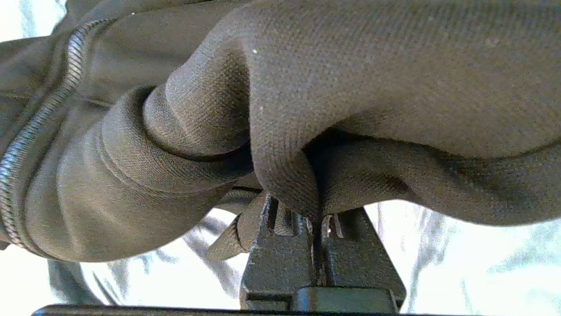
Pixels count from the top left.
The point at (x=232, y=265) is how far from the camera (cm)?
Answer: About 34.5 cm.
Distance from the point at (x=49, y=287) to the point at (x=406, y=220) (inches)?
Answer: It's about 21.8 in.
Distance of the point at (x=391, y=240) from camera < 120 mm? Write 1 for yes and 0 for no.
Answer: 0
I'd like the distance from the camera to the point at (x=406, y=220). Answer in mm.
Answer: Looks like 266 mm.
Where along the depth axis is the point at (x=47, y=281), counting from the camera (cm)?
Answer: Depth: 45.9 cm.
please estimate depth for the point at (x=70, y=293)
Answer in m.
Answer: 0.446 m, roughly.
